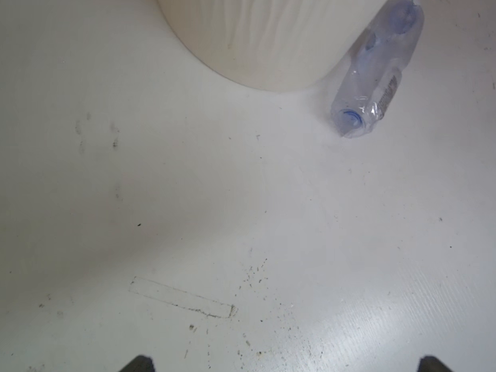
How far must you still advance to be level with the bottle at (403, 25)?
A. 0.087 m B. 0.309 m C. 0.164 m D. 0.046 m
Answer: B
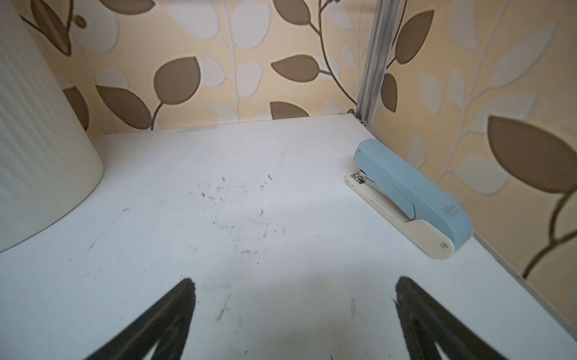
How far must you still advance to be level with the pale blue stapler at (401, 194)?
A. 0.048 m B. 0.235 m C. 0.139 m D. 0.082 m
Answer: C
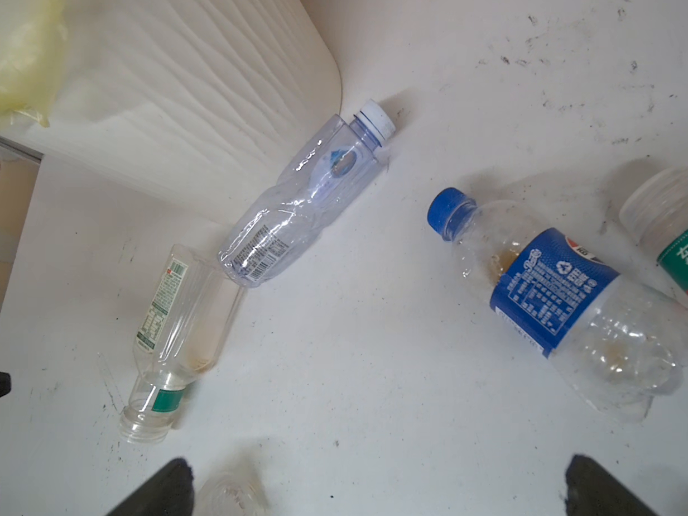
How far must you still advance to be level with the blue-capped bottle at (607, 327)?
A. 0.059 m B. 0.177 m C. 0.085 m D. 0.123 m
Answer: C
